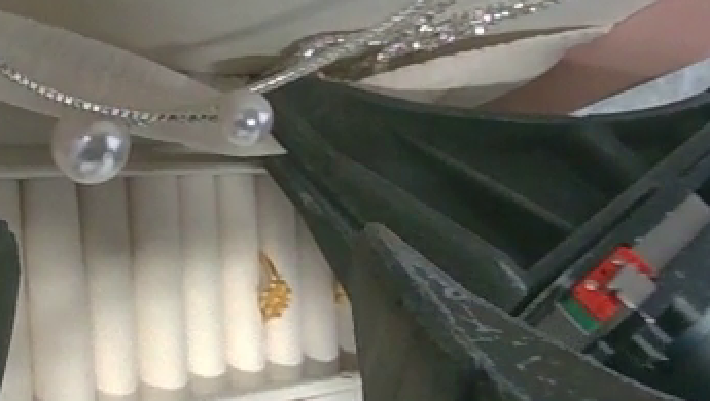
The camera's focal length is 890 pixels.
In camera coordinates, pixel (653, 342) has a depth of 17.6 cm.
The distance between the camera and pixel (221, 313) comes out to 24.1 cm.
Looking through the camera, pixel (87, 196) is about 21.5 cm away.
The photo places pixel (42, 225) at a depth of 20.7 cm.
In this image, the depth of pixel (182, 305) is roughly 23.2 cm.
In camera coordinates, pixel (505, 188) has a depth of 19.9 cm.
